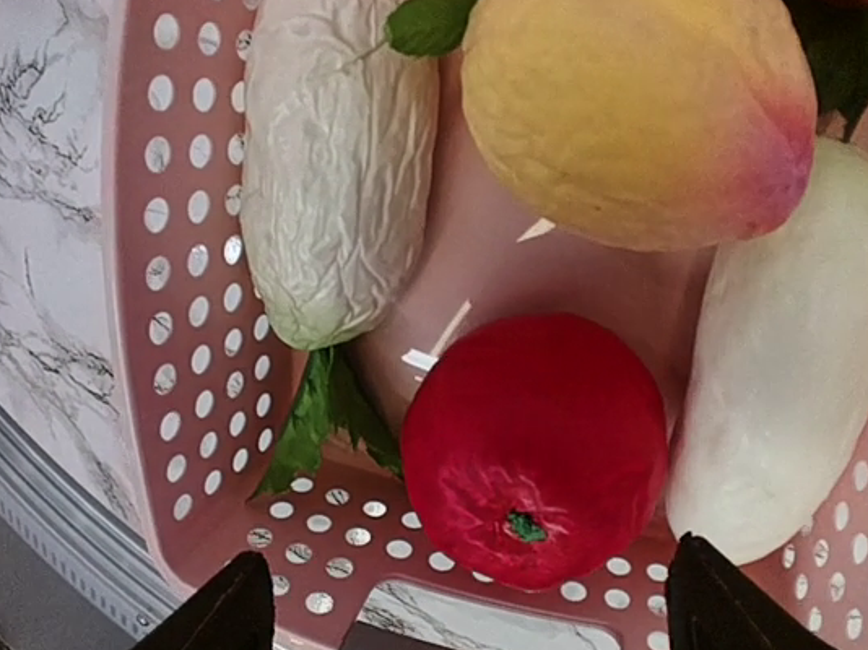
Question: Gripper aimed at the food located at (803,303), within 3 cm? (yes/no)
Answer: no

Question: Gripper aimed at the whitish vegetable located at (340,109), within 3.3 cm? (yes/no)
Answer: no

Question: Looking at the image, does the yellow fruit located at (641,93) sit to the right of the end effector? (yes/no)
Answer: yes

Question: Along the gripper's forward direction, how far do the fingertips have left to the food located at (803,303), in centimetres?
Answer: 3.6 cm

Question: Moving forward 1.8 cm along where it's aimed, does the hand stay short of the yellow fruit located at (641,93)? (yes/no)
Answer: yes

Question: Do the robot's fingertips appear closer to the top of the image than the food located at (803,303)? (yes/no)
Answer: no

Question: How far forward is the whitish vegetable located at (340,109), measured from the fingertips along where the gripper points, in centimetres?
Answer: 7.0 cm

